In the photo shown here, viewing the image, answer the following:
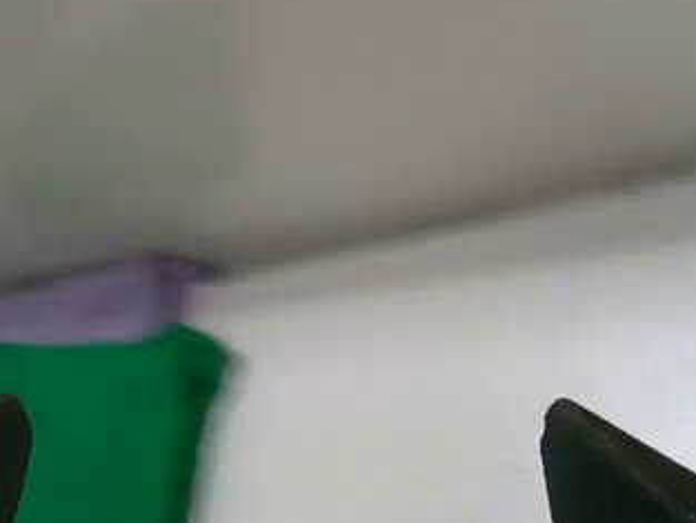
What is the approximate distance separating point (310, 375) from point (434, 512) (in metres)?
0.135

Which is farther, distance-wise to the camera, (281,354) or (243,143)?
(281,354)

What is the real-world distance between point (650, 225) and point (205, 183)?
286 millimetres

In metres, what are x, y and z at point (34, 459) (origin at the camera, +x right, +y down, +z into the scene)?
(-0.244, 0.154, 0.660)

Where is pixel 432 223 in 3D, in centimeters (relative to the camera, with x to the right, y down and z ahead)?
(5.9, -2.6, 61.5)

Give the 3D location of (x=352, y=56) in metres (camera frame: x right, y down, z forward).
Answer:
(0.002, -0.105, 0.459)

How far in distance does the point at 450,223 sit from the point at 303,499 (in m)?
0.211

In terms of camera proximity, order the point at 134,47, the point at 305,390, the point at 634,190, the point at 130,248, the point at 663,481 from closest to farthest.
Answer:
the point at 663,481, the point at 134,47, the point at 634,190, the point at 305,390, the point at 130,248

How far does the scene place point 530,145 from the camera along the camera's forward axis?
1.754 feet

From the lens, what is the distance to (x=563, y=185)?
564mm

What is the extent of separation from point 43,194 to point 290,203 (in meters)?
0.176

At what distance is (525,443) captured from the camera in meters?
0.505

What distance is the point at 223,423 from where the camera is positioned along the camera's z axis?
624mm

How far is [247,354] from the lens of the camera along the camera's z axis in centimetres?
63.5

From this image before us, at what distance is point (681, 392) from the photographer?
471 millimetres

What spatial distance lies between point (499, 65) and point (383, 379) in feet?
0.706

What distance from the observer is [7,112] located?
20.27 inches

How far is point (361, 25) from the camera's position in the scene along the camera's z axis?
435mm

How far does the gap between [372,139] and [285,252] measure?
181mm

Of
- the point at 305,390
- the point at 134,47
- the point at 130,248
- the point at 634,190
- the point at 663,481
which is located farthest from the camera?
the point at 130,248

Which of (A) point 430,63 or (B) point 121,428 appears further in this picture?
(B) point 121,428

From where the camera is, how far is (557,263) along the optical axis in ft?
1.753
